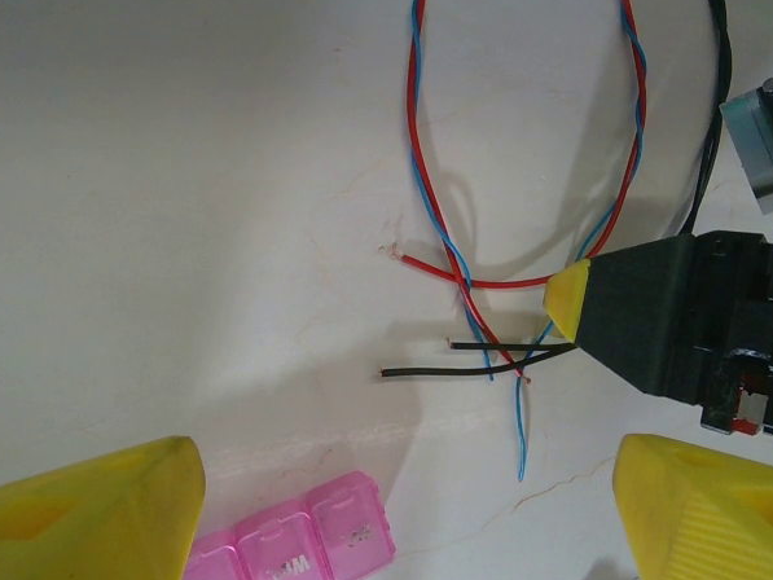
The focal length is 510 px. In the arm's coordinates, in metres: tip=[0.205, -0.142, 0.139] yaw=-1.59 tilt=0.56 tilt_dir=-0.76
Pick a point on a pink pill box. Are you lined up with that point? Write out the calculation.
Pink pill box: at (328, 537)
Going straight down, the gripper lands at: (290, 346)
Gap right in the image: about 0.009 m
Gap up in the image: about -0.074 m
Image right, in the arm's axes = (cos(yaw), sin(yaw)) = (cos(-1.59), sin(-1.59)) = (-0.019, -1.000)
Image up, in the arm's axes = (-sin(yaw), cos(yaw)) = (1.000, -0.019)
Move = gap right * image right + gap up * image up = 0.009 * (-0.019, -1.000) + (-0.074) * (1.000, -0.019) = (-0.074, -0.008) m
Target = tip + move = (0.205, -0.142) + (-0.074, -0.008) = (0.131, -0.150) m
Distance to move = sqrt((-0.074)^2 + (-0.008)^2) = 0.074 m
Lined up (within 0.02 m)? 0.074 >= 0.02, so no
